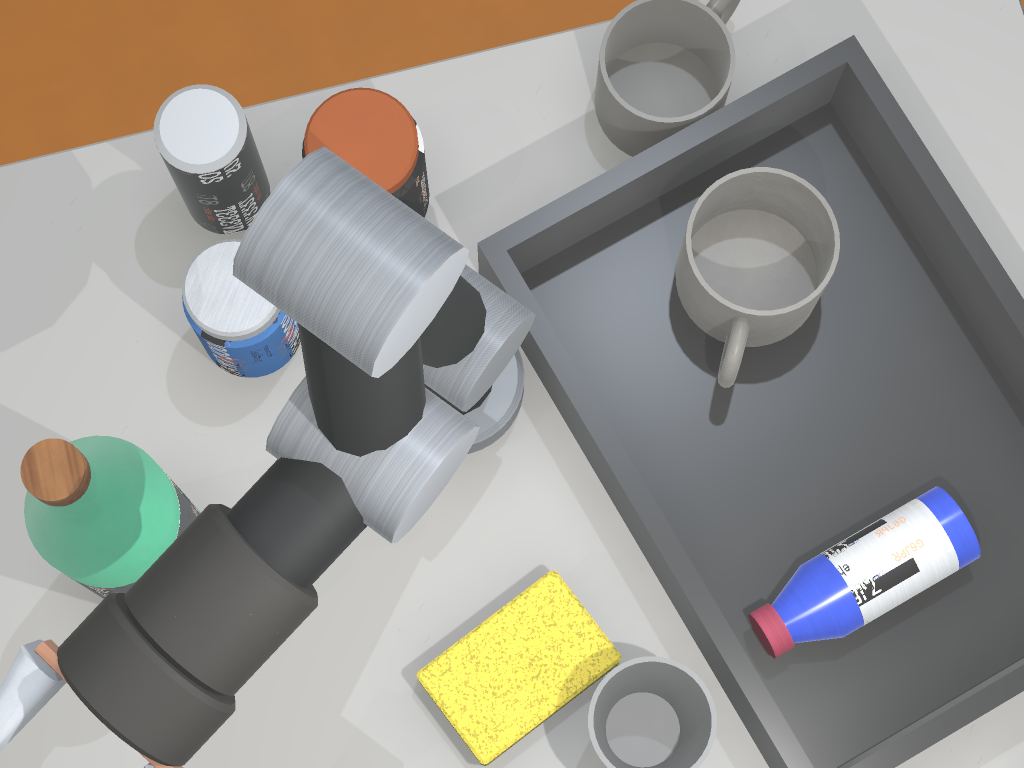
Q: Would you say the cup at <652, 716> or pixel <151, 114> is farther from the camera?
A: Pixel <151, 114>.
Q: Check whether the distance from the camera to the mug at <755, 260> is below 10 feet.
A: Yes.
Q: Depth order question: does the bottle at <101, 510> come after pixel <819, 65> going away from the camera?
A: No.
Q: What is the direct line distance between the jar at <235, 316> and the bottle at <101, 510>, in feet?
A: 0.6 feet.
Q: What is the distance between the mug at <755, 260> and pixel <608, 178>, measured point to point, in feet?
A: 0.4 feet.
